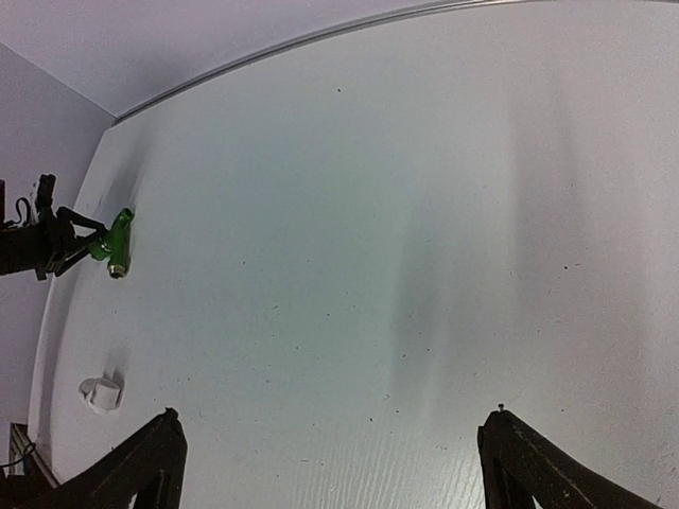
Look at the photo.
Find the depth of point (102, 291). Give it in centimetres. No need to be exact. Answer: Maybe 47 centimetres.
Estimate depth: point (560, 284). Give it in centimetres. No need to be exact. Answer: Estimated at 21 centimetres.
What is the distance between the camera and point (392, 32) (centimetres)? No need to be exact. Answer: I'd say 35 centimetres.
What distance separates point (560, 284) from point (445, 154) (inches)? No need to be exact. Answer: Approximately 5 inches.
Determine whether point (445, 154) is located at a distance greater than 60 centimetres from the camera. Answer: no
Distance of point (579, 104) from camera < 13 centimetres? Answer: no
